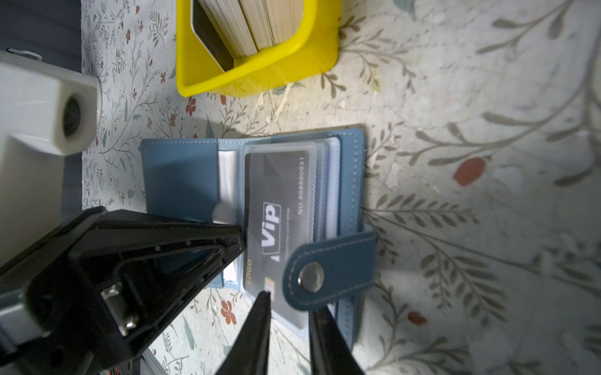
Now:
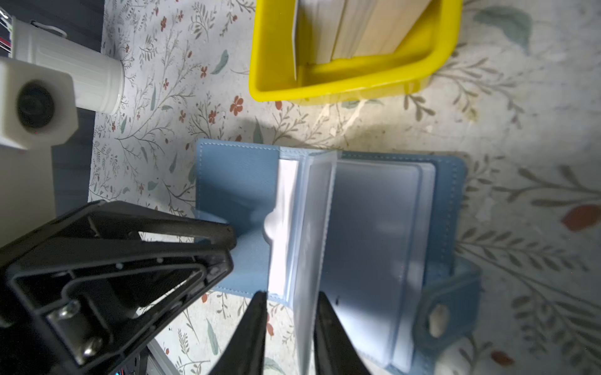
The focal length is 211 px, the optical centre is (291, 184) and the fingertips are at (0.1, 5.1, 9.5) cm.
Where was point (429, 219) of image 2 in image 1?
[338, 191]
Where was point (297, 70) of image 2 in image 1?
[224, 62]
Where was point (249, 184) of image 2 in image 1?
[194, 179]
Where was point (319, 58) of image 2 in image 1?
[245, 49]
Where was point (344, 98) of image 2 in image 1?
[273, 84]
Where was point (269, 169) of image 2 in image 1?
[211, 162]
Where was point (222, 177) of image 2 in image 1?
[169, 175]
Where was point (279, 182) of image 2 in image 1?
[221, 173]
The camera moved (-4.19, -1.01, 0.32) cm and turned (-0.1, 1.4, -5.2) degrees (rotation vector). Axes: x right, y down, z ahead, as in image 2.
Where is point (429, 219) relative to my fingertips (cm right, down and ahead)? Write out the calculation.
Match in image 1: (338, 191)
Lens distortion: small
With the camera's turn undone = (338, 191) rotated by (0.1, -1.4, 5.2) degrees = (332, 195)
Parallax in x = 332 - 429 = -97 px
Pixels from centre = 332 - 291 = 41 px
Depth = (focal length * move right - pixels from centre * move ahead) / parallax = (211 * (-4.19) - 41 * 0.32) / (-97) = (-884.09 - 13.12) / (-97) = -897.21 / (-97) = 9.2 cm
Right of the camera = (x - centre x) * depth / focal length = (429 - 291) * 9.2 / 211 = 6.0 cm
Down from the camera = (y - centre y) * depth / focal length = (219 - 184) * 9.2 / 211 = 1.5 cm
Offset = (right, down, depth) - fingertips = (6.0, 1.5, 9.2) - (0.1, 5.1, 9.5) = (5.9, -3.6, -0.3) cm
Between the fingers? no
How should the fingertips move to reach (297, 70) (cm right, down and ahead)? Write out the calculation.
Match in image 1: (224, 62)
Lens distortion: small
With the camera's turn undone = (224, 62) rotated by (0.1, -1.4, 5.2) degrees = (230, 55)
Parallax in x = 230 - 297 = -67 px
Pixels from centre = 230 - 291 = -61 px
Depth = (focal length * move right - pixels from centre * move ahead) / parallax = (211 * (-4.19) - (-61) * 0.32) / (-67) = (-884.09 - (-19.52)) / (-67) = -864.57 / (-67) = 12.9 cm
Right of the camera ≈ 0.4 cm
Down from the camera ≈ -6.5 cm
Offset = (right, down, depth) - fingertips = (0.4, -6.5, 12.9) - (0.1, 5.1, 9.5) = (0.3, -11.6, 3.4) cm
Between the fingers? no
